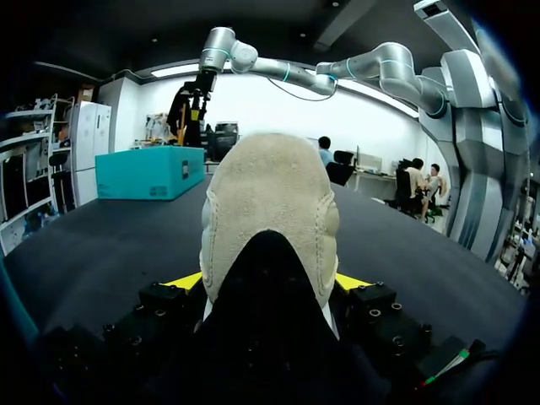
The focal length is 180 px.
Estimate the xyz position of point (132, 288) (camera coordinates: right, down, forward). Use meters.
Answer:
(-0.132, 0.079, 0.121)

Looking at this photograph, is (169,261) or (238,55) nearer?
(169,261)

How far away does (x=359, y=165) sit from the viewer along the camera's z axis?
3.20m

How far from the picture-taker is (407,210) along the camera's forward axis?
2689 millimetres

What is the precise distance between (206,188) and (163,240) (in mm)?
379

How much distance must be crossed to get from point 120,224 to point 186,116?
7.864 feet

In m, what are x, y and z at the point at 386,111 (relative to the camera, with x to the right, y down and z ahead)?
(2.683, -2.156, 2.966)

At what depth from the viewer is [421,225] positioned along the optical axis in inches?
13.09

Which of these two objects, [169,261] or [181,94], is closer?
[169,261]

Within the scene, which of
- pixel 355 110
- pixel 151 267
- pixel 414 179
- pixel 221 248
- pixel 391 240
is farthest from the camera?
pixel 355 110

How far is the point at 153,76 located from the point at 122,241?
3997mm

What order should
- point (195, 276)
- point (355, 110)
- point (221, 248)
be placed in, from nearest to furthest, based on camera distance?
point (221, 248), point (195, 276), point (355, 110)

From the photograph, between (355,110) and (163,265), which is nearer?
(163,265)

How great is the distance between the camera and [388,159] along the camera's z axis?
335.7cm

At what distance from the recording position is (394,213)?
42.7 centimetres

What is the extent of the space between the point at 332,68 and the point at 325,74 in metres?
0.05

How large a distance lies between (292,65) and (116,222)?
0.81 m

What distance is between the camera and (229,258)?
0.08 meters

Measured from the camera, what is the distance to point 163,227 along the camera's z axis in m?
0.26

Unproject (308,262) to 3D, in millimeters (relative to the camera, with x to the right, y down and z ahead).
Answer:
(18, 25, 77)

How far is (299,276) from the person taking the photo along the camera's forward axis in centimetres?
7.1

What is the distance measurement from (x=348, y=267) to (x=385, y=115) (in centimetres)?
433.2

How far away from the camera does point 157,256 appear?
0.593 feet
